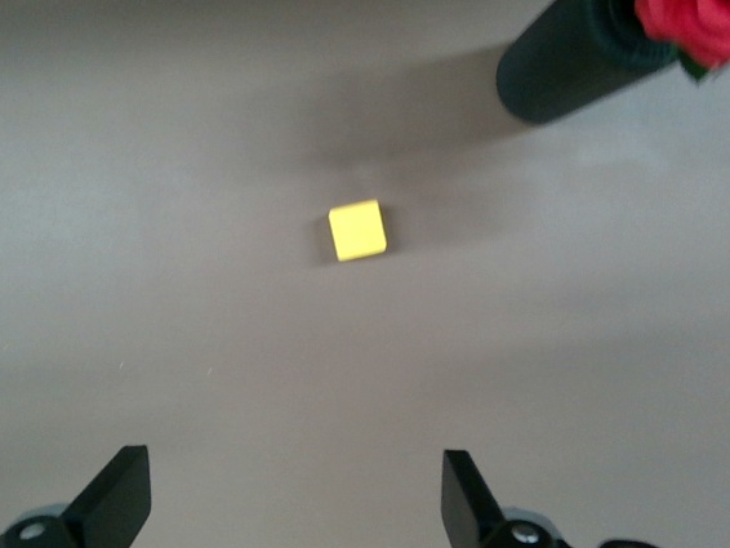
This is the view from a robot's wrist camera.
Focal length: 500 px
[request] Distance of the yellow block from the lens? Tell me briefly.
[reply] It's roughly 19.7 inches from the lens.
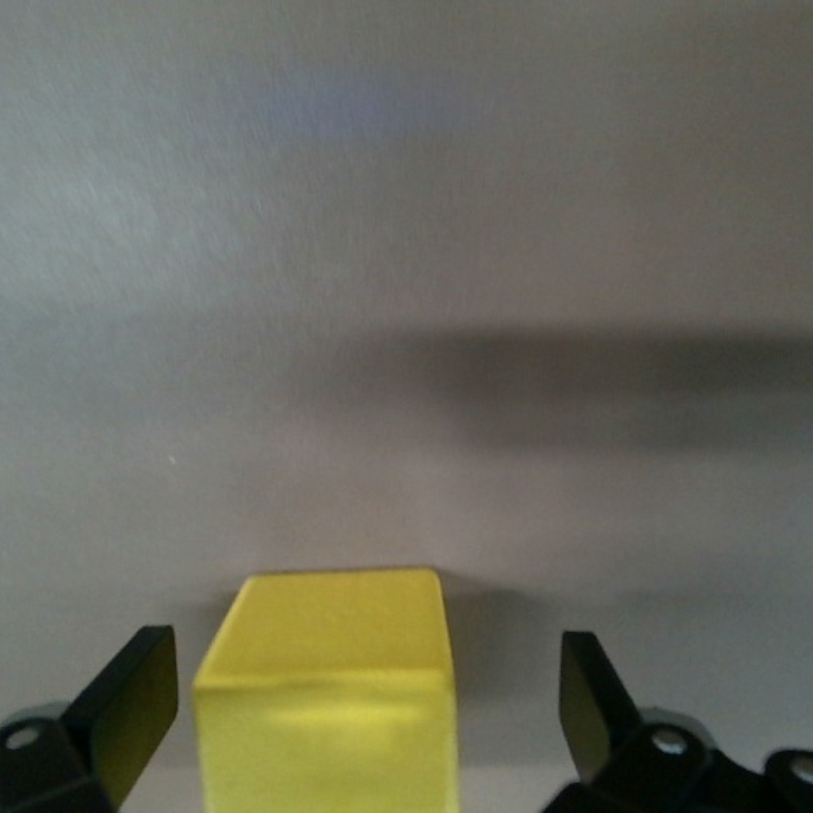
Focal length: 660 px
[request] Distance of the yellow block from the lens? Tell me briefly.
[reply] It's roughly 4.8 inches from the lens.
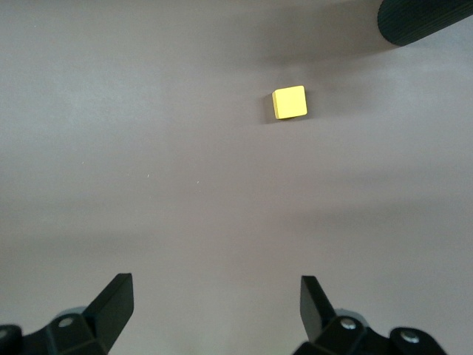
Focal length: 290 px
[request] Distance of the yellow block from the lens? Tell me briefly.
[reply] It's roughly 19.3 inches from the lens.
